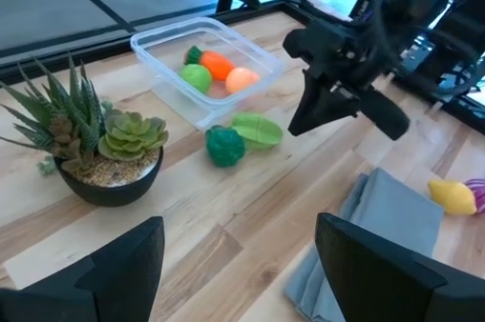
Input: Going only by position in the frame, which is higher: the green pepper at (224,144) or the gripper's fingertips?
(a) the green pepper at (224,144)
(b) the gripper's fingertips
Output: a
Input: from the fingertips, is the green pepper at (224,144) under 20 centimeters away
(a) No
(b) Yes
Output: a
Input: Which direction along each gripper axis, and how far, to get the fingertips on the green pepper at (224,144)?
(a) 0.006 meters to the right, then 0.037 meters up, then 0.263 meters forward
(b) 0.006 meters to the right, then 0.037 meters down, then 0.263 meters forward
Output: b
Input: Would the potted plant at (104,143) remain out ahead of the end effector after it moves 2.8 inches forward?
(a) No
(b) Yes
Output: b
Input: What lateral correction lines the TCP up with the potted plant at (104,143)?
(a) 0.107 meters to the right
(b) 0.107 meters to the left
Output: b
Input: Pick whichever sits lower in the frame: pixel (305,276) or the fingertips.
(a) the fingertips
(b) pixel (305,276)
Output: b
